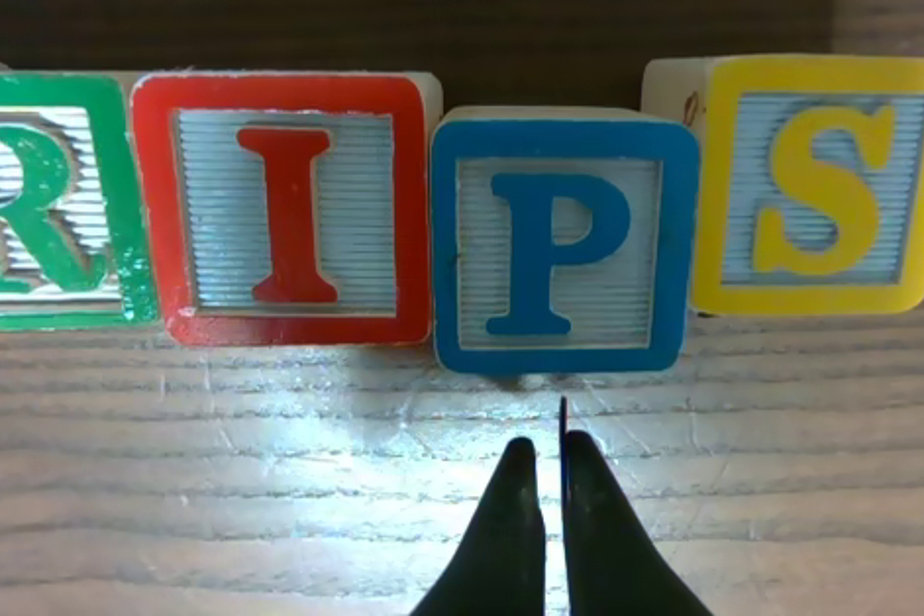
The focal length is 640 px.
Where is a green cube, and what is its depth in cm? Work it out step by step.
Position in the image: (28, 222)
Edges: (35, 75), (35, 328)
Size in pixels = 328 - 75 = 253 px
Real size ~ 2.7 cm
Depth = focal length * real size / size in pixels = 640 * 2.7 / 253 = 6.8 cm
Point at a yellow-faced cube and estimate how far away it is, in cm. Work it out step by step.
Position in the image: (826, 128)
Edges: (802, 55), (802, 312)
Size in pixels = 312 - 55 = 257 px
Real size ~ 3.0 cm
Depth = focal length * real size / size in pixels = 640 * 3.0 / 257 = 7.5 cm
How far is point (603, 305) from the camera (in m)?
0.07
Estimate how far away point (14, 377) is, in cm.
10.4
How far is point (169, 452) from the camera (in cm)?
10.9
